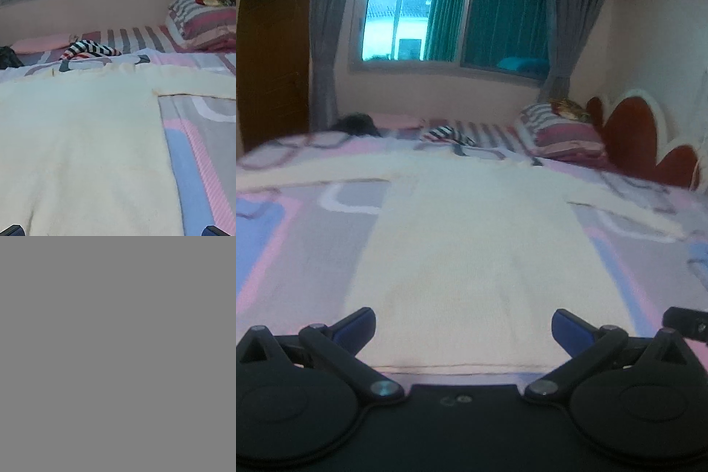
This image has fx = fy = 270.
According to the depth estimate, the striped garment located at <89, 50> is 121.4 centimetres from the camera.
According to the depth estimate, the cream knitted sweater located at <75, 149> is 43.0 centimetres from the camera.
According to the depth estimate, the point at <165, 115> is 49.2 centimetres from the camera.
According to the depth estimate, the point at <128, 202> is 32.8 centimetres from the camera.
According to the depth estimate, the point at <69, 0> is 203.2 centimetres from the camera.
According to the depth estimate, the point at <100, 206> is 32.7 centimetres from the camera.
